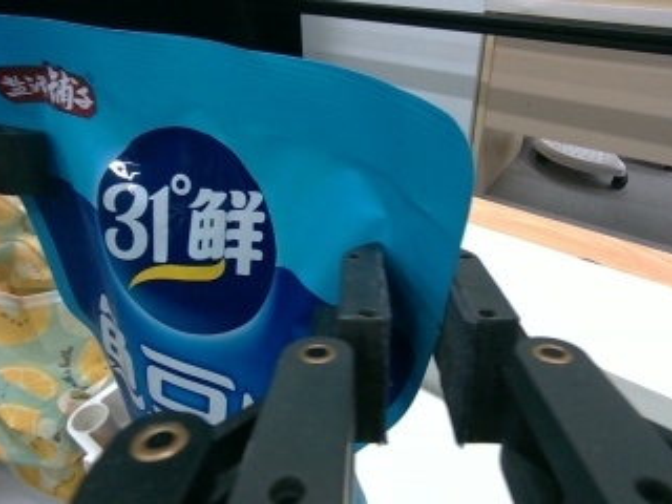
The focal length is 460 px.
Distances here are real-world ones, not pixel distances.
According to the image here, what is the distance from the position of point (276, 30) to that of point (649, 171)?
1606 mm

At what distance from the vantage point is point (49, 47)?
5.65 inches

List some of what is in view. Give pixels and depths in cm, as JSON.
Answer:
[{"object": "pouch", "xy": [240, 211], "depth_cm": 14.2}]

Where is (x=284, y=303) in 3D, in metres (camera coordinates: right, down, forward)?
(-0.015, 0.015, 0.138)

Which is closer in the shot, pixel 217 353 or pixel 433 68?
pixel 217 353

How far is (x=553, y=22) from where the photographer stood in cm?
95.7

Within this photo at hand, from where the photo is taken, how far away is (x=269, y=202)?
13.8 centimetres

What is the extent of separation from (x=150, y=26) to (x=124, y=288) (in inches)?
54.38

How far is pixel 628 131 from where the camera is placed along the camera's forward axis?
1250 millimetres

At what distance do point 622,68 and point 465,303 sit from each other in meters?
1.43

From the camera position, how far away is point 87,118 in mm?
150

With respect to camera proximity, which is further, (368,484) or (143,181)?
(368,484)

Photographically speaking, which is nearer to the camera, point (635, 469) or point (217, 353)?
point (635, 469)

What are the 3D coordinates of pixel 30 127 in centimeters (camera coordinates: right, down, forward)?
(-10.1, -4.2, 15.8)

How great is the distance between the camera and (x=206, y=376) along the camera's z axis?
0.17 metres

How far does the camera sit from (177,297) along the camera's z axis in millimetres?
159

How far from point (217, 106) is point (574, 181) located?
1.97 m

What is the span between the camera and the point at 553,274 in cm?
42.6
